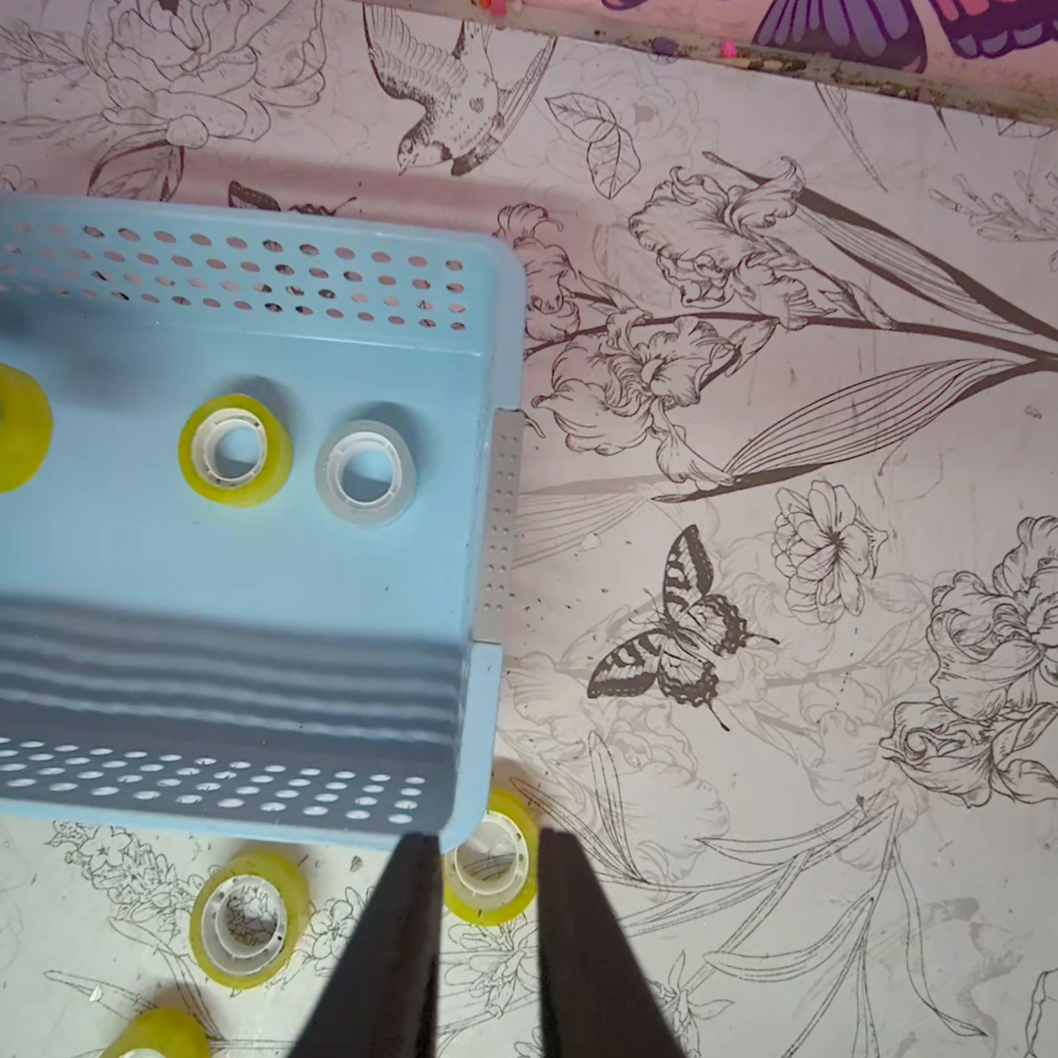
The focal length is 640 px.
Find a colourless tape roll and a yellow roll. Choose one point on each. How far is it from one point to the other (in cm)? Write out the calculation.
Colourless tape roll: pixel (362, 469), depth: about 31.4 cm
Yellow roll: pixel (159, 1038), depth: about 26.2 cm
Gap across the image: about 23.3 cm
Depth gap = 31.4 - 26.2 = 5.2 cm
Total distance = sqrt(gap across the image^2 + depth gap^2) = sqrt(23.3^2 + 5.2^2) = 23.9 cm
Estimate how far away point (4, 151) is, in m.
0.347
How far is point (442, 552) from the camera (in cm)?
30.8
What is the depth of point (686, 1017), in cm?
27.7
